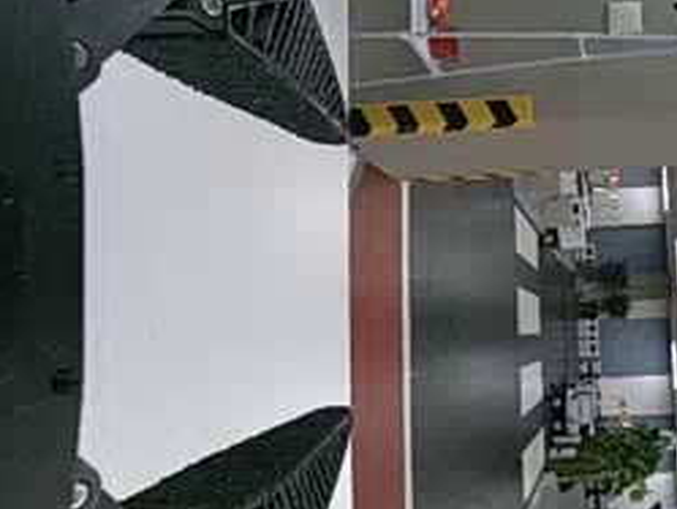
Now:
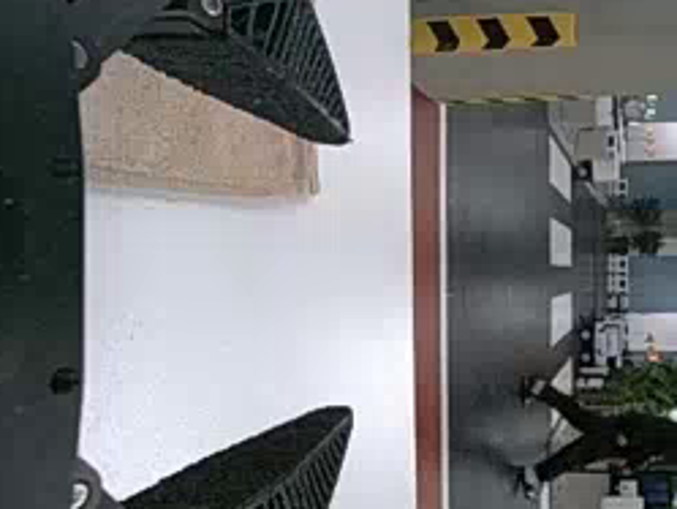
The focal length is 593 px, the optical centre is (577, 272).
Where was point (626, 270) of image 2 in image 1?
[596, 335]
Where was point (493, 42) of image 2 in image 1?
[452, 124]
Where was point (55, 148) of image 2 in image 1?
on the gripper
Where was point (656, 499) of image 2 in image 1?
out of view
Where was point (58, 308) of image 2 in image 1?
on the gripper
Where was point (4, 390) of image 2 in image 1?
on the gripper
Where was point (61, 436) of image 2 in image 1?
on the gripper
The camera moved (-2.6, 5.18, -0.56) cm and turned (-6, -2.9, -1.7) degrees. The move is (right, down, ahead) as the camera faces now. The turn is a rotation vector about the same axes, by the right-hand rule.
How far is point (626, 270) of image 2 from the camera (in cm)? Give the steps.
In image 1: (596, 335)
Lens distortion: small
Without the rotation = (596, 335) rotated by (6, 2.9, 1.7) degrees = (625, 274)
Disparity in y = 274 - 270 = 4 px, too small to triangulate
Depth by eye: about 961.5 cm
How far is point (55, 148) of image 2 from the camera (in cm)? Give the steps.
In image 1: it moves with the camera, so can't triangulate
Depth by eye: about 10.1 cm
